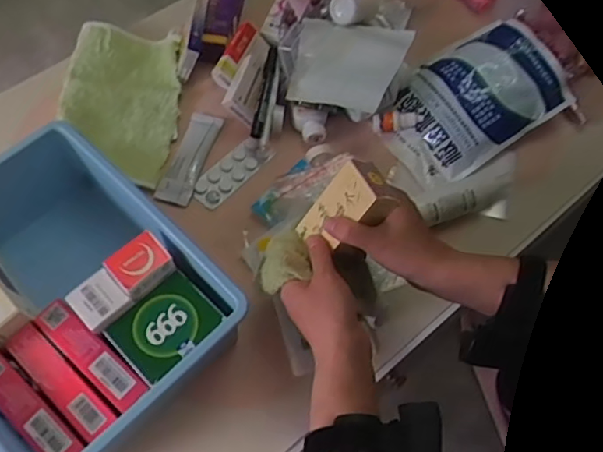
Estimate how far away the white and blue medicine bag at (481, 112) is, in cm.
71.6
